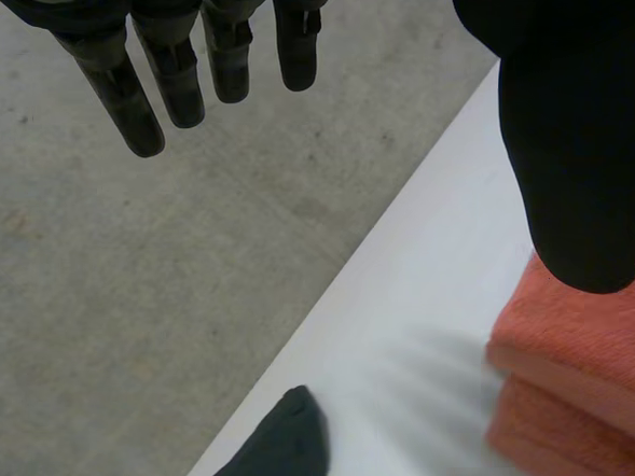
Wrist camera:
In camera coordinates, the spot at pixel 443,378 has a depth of 304 millimeters.
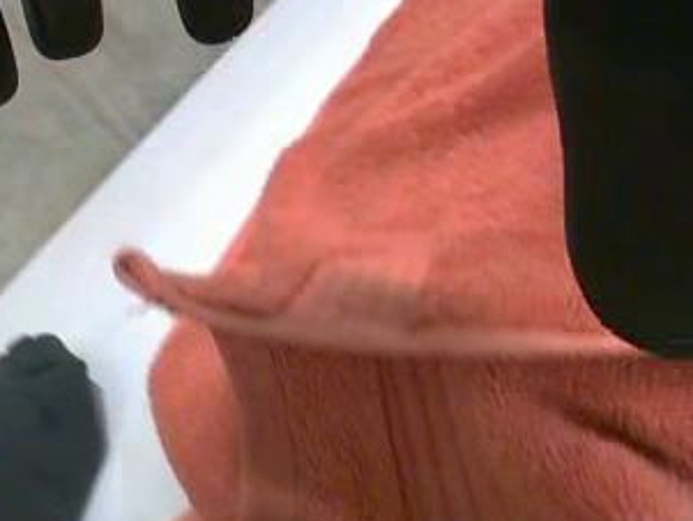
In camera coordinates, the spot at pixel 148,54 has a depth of 698 millimeters.
